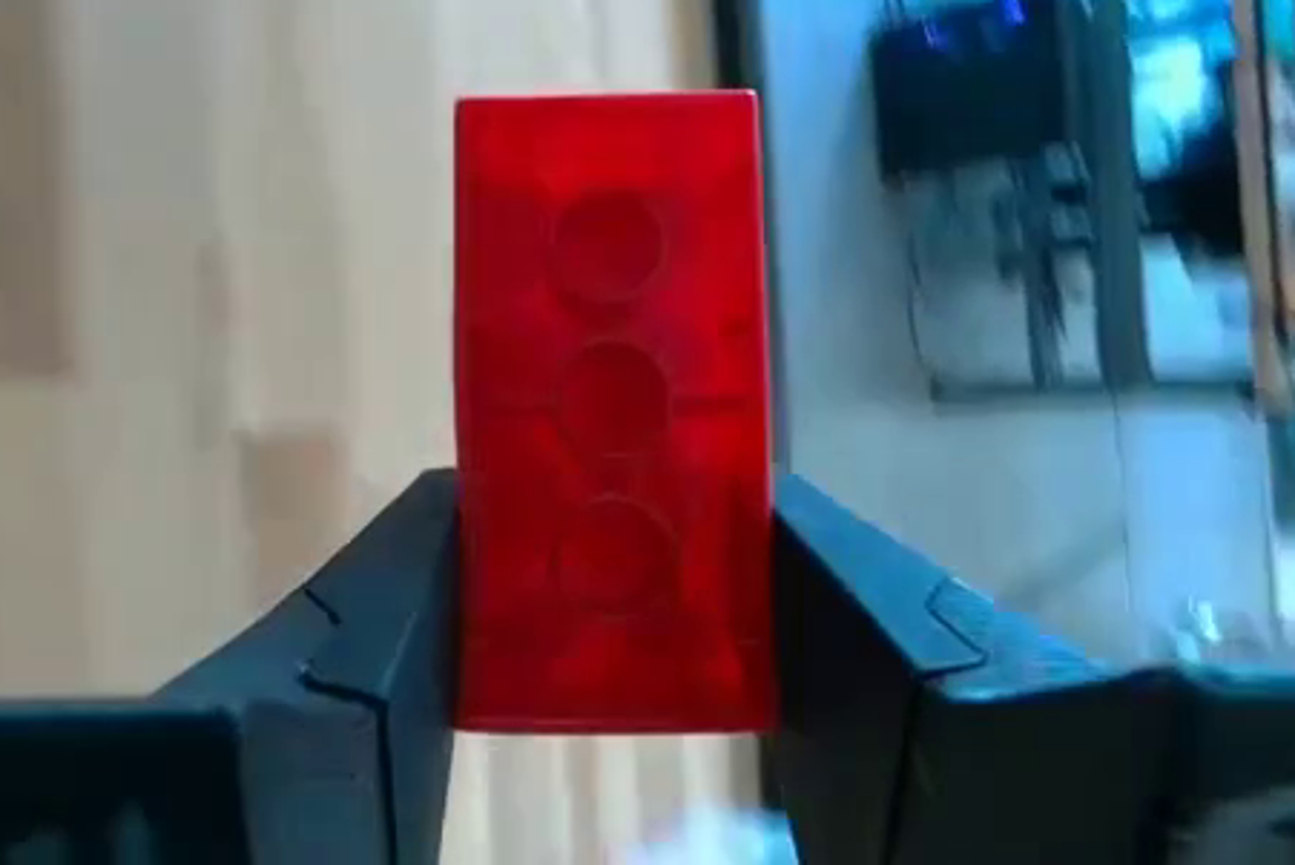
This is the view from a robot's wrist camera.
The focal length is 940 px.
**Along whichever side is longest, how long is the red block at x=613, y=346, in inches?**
I'd say 2.5 in.

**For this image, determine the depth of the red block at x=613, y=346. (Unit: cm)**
Estimated at 9.3 cm.

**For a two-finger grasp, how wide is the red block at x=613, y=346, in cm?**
The red block at x=613, y=346: about 3.0 cm.

